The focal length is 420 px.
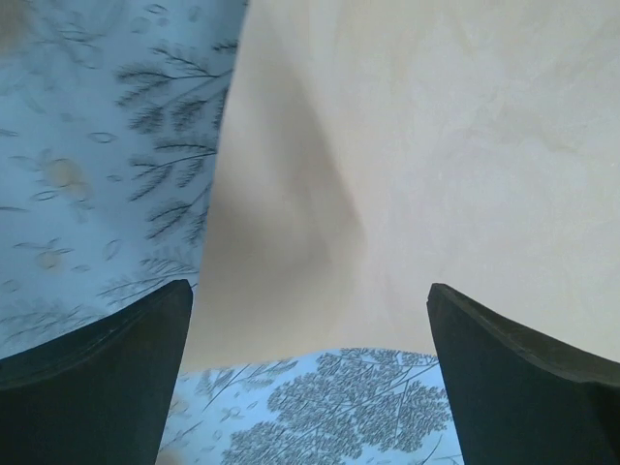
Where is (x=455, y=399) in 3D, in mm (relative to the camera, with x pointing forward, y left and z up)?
(120, -43, -49)

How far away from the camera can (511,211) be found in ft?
0.69

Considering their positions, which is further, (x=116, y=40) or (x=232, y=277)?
(x=232, y=277)

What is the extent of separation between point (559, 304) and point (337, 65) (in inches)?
7.21

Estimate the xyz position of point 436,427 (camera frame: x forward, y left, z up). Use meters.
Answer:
(0.261, -0.081, -0.124)

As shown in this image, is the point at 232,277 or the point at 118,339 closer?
the point at 118,339

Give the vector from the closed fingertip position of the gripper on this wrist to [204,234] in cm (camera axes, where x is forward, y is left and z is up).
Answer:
(4.6, 5.0, 1.9)

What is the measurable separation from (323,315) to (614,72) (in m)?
0.18

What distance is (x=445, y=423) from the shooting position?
26.1cm

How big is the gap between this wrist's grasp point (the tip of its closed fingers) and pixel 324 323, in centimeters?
7.7

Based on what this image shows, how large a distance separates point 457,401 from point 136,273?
5.97 inches

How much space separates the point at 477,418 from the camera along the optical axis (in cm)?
10.5

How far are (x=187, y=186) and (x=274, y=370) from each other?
111 millimetres

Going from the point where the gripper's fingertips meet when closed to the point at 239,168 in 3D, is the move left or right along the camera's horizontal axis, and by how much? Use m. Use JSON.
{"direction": "left", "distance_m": 0.032}

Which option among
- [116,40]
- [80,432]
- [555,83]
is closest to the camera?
[80,432]

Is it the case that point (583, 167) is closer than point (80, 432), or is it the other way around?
point (80, 432)

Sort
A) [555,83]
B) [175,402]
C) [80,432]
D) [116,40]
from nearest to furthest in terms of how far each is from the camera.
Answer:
[80,432] < [116,40] < [555,83] < [175,402]

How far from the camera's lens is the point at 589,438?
6.2 cm

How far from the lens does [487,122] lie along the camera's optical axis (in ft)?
0.62

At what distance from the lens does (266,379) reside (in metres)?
0.23

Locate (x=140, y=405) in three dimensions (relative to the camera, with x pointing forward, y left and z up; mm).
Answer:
(106, 43, -44)

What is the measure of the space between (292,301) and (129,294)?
0.08 m

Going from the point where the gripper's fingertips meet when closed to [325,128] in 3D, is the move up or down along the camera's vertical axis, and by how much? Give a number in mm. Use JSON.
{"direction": "up", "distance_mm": 66}

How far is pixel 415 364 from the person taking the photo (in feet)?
0.79

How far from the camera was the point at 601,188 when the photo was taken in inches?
8.27

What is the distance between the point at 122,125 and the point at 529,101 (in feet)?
0.59

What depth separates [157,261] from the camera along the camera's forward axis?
0.648 feet
